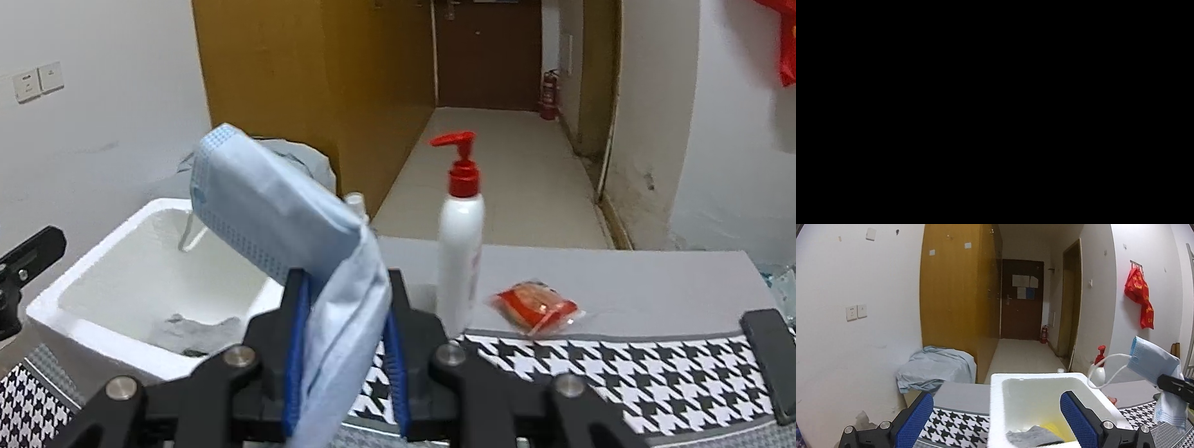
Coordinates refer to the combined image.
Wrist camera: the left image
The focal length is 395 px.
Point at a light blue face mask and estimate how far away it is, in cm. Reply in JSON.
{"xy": [292, 229], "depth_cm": 11.4}
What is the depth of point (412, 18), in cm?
267.7
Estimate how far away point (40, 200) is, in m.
0.911
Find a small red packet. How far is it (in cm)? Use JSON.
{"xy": [536, 308], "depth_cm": 34.6}
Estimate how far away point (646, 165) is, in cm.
125.4
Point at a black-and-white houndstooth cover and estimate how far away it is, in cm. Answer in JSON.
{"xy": [600, 373], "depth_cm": 27.8}
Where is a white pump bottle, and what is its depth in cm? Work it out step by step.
Pixel: (462, 242)
Edge pixels: (438, 235), (483, 232)
Apparent span = √((483 − 438)² + (235 − 232)²) = 45 px
True span ≈ 3.8 cm
Distance = focal length × true span ÷ apparent span = 395 × 3.8 ÷ 45 = 33.4 cm
